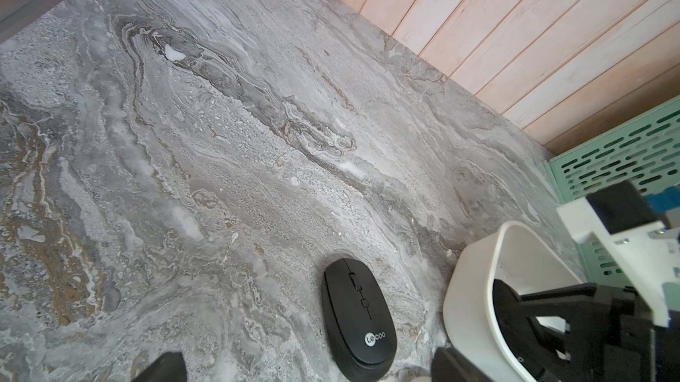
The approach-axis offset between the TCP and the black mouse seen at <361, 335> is 8.2 centimeters.
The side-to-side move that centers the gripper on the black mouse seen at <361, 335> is 4.1 centimeters to the right.
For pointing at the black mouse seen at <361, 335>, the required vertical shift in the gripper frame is down.
